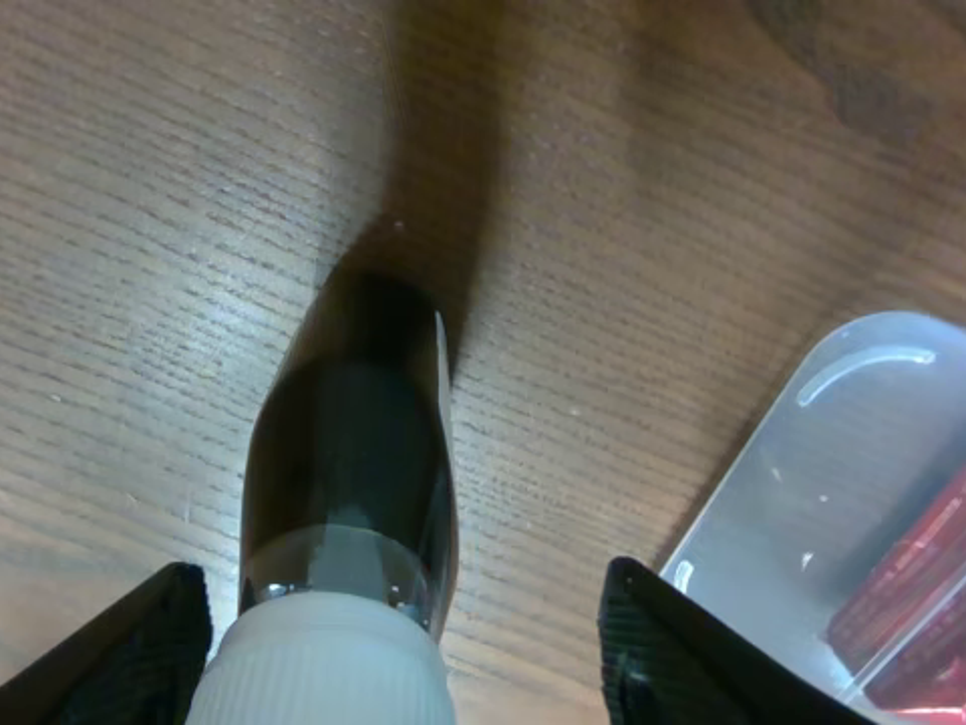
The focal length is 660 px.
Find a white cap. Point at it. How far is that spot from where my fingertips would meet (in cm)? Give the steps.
Where the fingertips would meet: pixel (381, 595), depth ≈ 9.5 cm
White cap: pixel (327, 657), depth ≈ 6.6 cm
Forward = object depth − fingertip depth = 6.6 − 9.5 = -2.9 cm
Right of the fingertips ≈ -0.5 cm
Down from the fingertips ≈ -0.4 cm
Total distance = √(forward² + right² + down²) = √((-2.9)² + (-0.5)² + (-0.4)²) = 3.0 cm
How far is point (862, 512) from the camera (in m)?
0.17
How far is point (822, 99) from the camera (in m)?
0.13
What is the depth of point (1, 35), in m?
0.13
